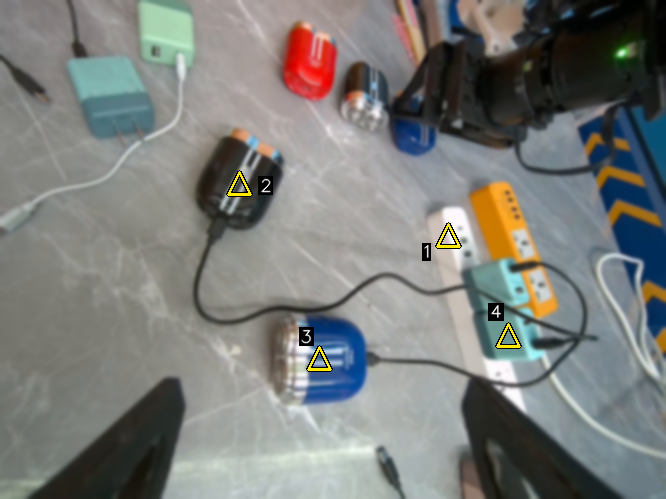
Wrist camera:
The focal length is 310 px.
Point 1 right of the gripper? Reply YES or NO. YES
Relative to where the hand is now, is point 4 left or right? right
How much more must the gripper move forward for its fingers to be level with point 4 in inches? about 5.5 inches
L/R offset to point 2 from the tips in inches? left 2.5 inches
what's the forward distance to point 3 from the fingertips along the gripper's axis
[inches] about 3.4 inches
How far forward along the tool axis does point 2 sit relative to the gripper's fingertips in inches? about 6.0 inches
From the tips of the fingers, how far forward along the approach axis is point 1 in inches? about 8.9 inches
